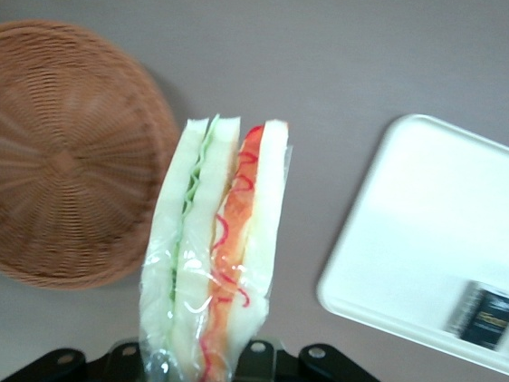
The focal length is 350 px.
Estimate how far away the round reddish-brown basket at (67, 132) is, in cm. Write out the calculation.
Actual span ≈ 28.8 cm
Opposite edges: (67, 24), (67, 288)
Span in the image = 288 − 24 = 264 px
Distance = focal length × actual span / span in the image = 350 × 28.8 / 264 = 38.2 cm
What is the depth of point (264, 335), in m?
0.480
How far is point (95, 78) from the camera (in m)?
0.396
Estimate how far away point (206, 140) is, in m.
0.179
